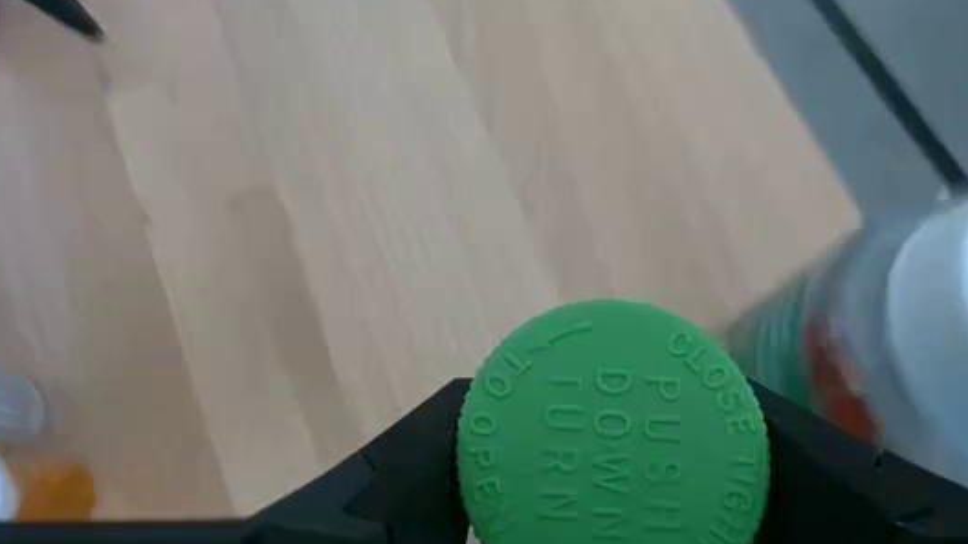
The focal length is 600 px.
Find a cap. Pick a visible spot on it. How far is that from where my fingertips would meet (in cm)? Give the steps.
Where the fingertips would meet: pixel (593, 398), depth ≈ 10.9 cm
Cap: pixel (613, 447), depth ≈ 7.8 cm
Ahead = object depth - fingertip depth = 7.8 - 10.9 = -3.1 cm
Right of the fingertips ≈ 0.0 cm
Down from the fingertips ≈ 0.1 cm
Distance = sqrt(ahead^2 + right^2 + down^2) = sqrt((-3.1)^2 + 0.0^2 + 0.1^2) = 3.1 cm
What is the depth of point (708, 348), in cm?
7.9
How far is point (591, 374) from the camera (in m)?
0.079
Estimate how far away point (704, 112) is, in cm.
22.4
